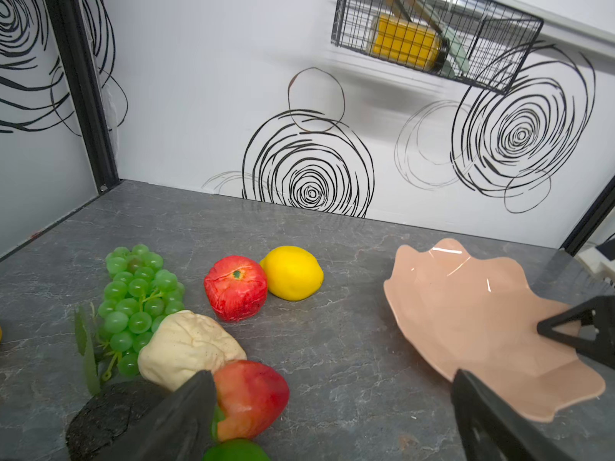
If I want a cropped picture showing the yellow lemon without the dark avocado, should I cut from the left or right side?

left

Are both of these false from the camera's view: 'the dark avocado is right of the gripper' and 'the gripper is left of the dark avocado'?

yes

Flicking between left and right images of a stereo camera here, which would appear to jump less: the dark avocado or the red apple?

the red apple

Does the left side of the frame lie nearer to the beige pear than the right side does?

yes

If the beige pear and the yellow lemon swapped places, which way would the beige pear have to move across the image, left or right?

right

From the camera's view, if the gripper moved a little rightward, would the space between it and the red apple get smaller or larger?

larger

